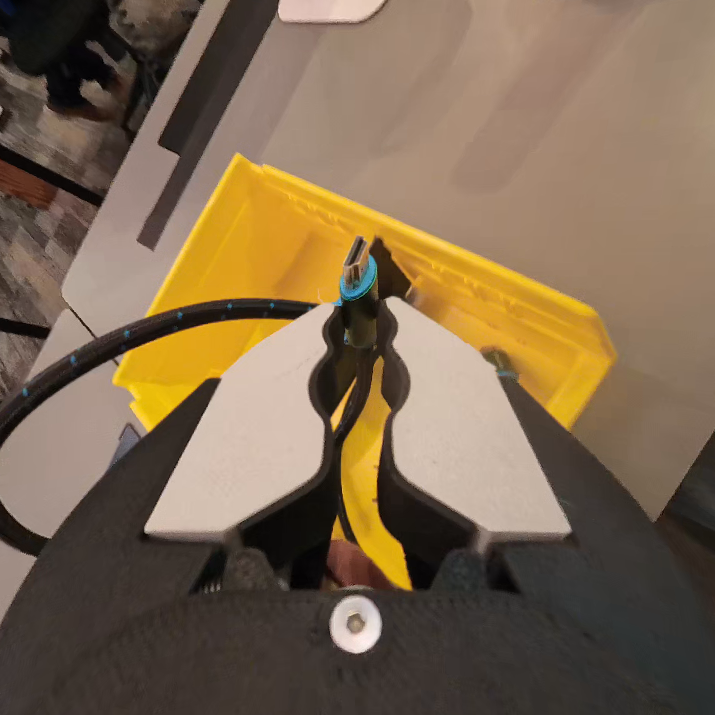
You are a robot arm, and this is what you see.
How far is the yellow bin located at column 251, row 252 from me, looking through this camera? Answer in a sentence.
The yellow bin located at column 251, row 252 lies at roughly 0.364 m from the camera.
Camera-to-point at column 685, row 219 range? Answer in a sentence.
The camera depth at the point at column 685, row 219 is 0.251 m.
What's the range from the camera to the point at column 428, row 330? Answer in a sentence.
The photo places the point at column 428, row 330 at a depth of 0.109 m.
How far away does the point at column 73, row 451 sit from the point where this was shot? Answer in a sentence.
Looking through the camera, the point at column 73, row 451 is about 0.544 m away.
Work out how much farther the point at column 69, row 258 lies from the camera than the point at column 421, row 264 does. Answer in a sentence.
In this image, the point at column 69, row 258 is behind the point at column 421, row 264 by roughly 1.843 m.
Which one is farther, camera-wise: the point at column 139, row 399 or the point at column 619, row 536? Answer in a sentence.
Of the point at column 139, row 399 and the point at column 619, row 536, the camera is farther from the point at column 139, row 399.
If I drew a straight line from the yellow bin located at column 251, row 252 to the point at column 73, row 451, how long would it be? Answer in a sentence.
The direct distance between the yellow bin located at column 251, row 252 and the point at column 73, row 451 works out to 0.392 m.
